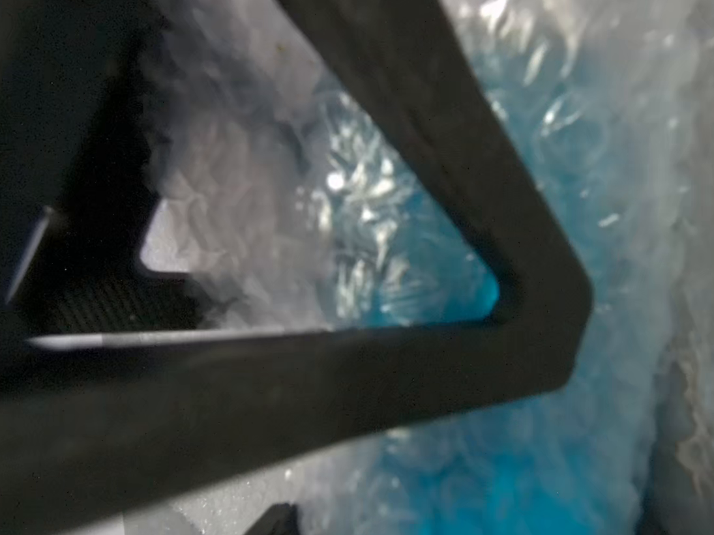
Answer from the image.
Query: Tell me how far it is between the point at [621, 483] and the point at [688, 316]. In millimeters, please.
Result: 35 mm
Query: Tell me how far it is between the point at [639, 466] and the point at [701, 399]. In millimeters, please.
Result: 19 mm
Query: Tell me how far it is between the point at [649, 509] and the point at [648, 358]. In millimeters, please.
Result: 32 mm
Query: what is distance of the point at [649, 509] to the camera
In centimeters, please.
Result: 8.3 cm
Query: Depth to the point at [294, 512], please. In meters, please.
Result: 0.102 m
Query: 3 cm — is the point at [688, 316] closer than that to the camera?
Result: No
